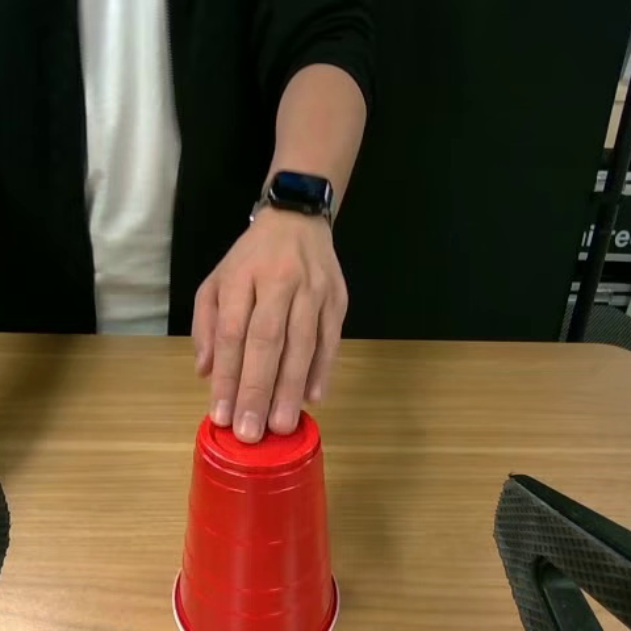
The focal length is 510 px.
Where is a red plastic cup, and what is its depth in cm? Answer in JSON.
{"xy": [255, 561], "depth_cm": 23.4}
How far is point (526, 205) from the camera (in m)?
0.809
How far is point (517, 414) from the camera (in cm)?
48.3
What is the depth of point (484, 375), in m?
0.557
